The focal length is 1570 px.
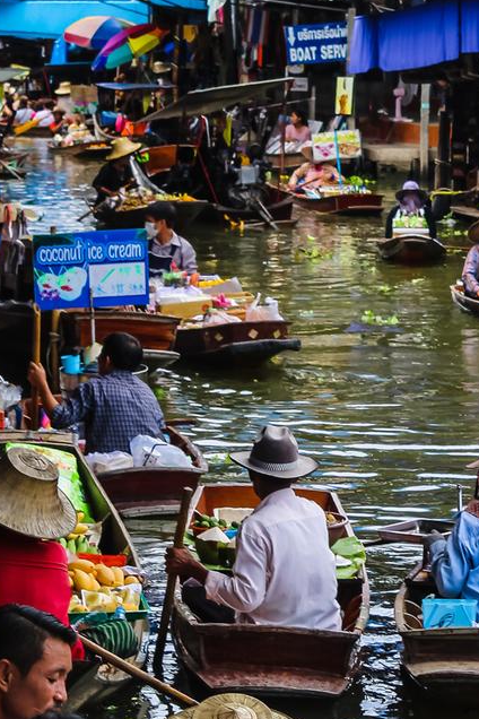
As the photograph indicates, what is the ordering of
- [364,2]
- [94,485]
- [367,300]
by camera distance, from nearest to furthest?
[94,485] → [367,300] → [364,2]

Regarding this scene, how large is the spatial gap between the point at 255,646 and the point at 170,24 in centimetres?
3612

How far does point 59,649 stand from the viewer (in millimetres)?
4206

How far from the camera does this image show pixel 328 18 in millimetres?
34573

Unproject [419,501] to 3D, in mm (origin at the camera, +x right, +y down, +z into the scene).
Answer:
(1231, 967, 10776)

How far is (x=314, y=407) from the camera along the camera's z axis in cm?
1362

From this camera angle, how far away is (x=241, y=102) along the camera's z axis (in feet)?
86.4

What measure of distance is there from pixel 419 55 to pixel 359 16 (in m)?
3.05

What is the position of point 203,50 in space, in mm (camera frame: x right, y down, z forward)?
(-908, -7902, 39784)

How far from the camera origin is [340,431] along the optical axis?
503 inches

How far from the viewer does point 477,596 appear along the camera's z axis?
7.27m

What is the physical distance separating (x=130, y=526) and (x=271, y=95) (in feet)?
88.1

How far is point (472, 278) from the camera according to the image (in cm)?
1679

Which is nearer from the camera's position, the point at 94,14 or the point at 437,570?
the point at 437,570

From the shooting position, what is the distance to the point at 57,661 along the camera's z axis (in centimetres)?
422

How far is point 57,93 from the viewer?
55.0 meters

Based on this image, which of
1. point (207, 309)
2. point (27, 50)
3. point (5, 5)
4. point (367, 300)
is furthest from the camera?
point (27, 50)

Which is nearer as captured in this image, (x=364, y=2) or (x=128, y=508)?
(x=128, y=508)

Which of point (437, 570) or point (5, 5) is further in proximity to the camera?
point (5, 5)

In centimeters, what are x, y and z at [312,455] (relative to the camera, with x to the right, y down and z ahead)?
(56, 73, 1207)

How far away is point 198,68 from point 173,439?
30.9 meters

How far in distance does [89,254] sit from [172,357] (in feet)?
6.72

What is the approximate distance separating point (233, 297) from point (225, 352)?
4.11 feet
